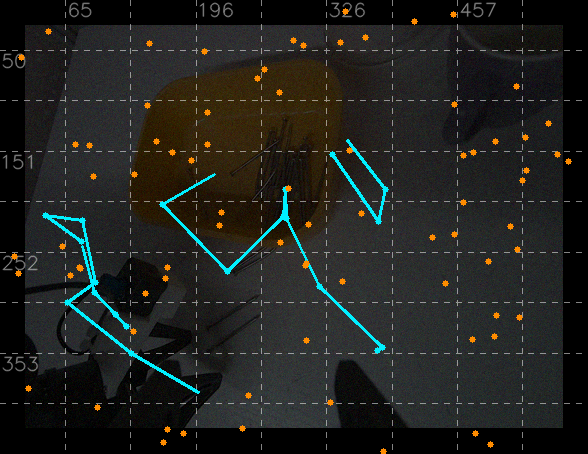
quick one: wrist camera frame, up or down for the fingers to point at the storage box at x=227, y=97 Up.
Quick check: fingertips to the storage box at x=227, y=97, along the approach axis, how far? About 29.3 centimeters.
